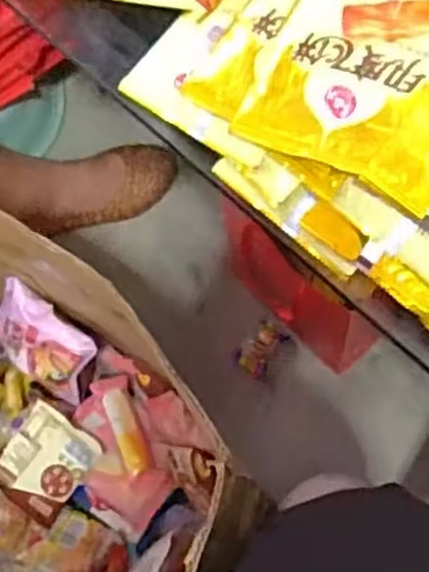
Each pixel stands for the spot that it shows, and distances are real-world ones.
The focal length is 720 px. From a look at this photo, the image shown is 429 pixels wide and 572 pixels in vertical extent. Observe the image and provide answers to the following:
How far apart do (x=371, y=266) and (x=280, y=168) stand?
7.7cm

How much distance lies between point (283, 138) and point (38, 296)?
1.256ft

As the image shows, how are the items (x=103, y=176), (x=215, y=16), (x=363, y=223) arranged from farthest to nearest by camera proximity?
(x=103, y=176), (x=215, y=16), (x=363, y=223)

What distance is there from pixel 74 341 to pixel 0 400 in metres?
0.129

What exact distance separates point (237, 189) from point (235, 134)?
0.032 m

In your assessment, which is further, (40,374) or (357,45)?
(40,374)

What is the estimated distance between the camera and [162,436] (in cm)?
74.9

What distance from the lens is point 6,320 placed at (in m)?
0.731

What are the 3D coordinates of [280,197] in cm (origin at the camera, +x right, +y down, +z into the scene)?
(3.8, -4.8, 41.6)

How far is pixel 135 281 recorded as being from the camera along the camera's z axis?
957 millimetres

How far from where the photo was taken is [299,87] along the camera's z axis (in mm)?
410

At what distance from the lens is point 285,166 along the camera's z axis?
0.417 meters

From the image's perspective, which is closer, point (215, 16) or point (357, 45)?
point (357, 45)

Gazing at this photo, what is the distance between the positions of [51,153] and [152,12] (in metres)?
0.569

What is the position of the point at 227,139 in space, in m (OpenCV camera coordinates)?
(0.009, -0.081, 0.423)

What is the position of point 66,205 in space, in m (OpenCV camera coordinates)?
(-0.179, -0.094, 0.927)

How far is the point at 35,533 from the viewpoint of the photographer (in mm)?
721

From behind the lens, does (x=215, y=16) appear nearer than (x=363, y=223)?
No

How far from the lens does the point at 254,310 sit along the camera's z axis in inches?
35.08

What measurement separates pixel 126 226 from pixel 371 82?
593mm

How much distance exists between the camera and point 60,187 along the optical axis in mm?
914

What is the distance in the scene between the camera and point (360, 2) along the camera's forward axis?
41.8cm

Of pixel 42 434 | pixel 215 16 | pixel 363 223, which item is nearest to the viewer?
pixel 363 223
